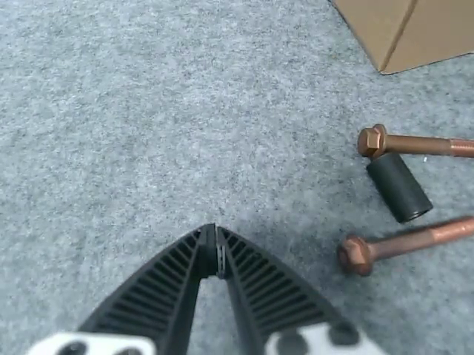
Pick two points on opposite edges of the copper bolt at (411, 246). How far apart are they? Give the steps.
Real size ≈ 6.0 cm
Opposite edges: (337, 258), (455, 240)
Apparent size = √((455 − 337)² + (258 − 240)²) = 119 px
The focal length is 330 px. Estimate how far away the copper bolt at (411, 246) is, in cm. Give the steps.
Distance from the camera = focal length × real size / apparent size = 330 × 6.0 / 119 = 16.6 cm
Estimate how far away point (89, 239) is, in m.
0.178
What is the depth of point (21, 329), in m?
0.159
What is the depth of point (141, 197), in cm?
18.8
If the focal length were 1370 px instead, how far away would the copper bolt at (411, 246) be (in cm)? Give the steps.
Distance from the camera = focal length × real size / apparent size = 1370 × 6.0 / 119 = 69.1 cm
